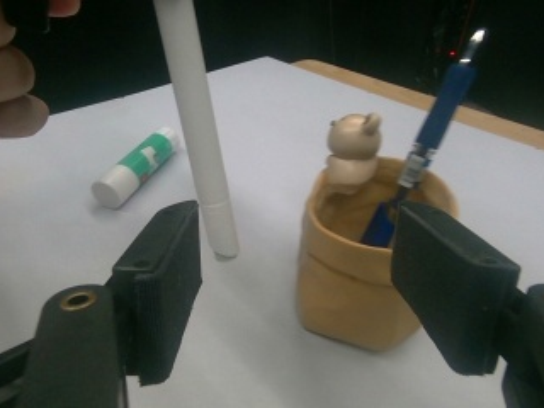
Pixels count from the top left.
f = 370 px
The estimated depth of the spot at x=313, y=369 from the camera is 7.4 inches.
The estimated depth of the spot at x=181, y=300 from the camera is 3.1 inches.
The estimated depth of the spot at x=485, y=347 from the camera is 2.9 inches.
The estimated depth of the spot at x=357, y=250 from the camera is 5.9 inches.
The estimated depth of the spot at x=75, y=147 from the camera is 14.0 inches.
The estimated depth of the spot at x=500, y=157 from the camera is 14.1 inches.
